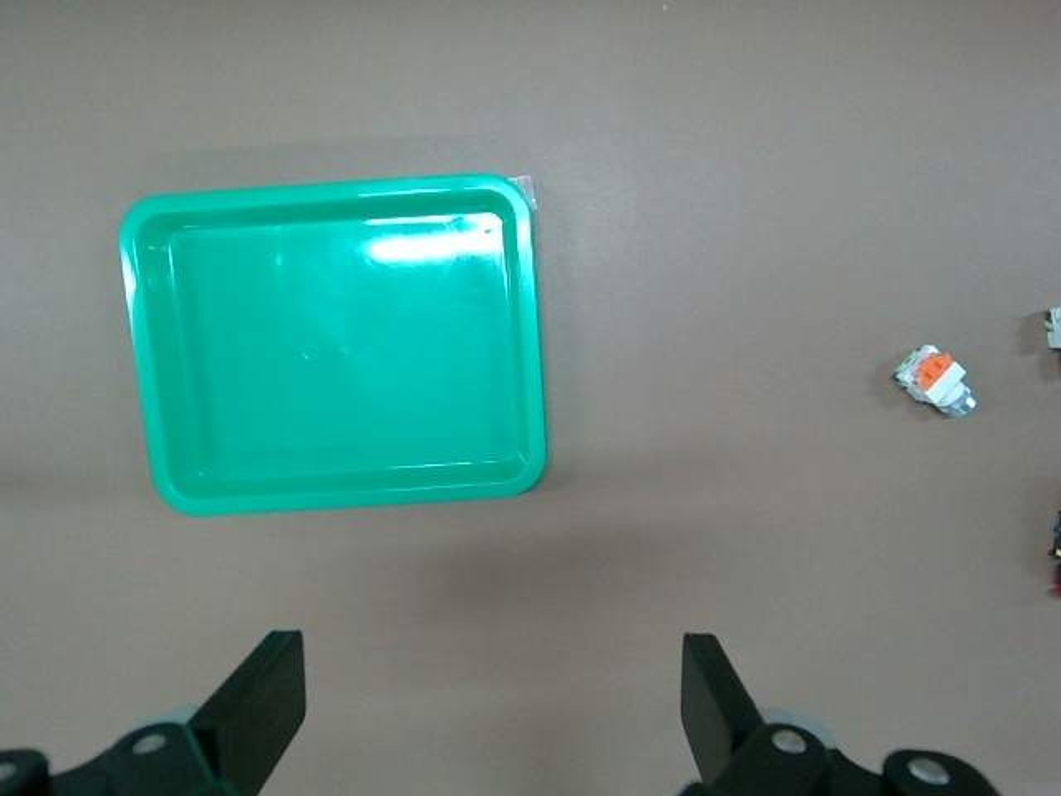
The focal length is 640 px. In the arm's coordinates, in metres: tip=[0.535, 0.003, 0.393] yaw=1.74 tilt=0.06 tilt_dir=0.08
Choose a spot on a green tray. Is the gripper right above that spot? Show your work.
Green tray: pixel (337, 349)
Where the gripper would land: (525, 415)
Gap right in the image ≈ -0.161 m
Gap up in the image ≈ 0.057 m
Image right, in the arm's axes = (cos(yaw), sin(yaw)) = (cos(1.74), sin(1.74)) = (-0.168, 0.986)
Image up, in the arm's axes = (-sin(yaw), cos(yaw)) = (-0.986, -0.168)
Move = gap right × image right + gap up × image up = -0.161 × (-0.168, 0.986) + 0.057 × (-0.986, -0.168) = (-0.029, -0.168) m
New position = tip + move = (0.535, 0.003) + (-0.029, -0.168) = (0.506, -0.165) m
Distance to move = √((-0.029)² + (-0.168)²) = 0.170 m
Lined up (within 0.02 m)? 0.170 ≥ 0.02, so no
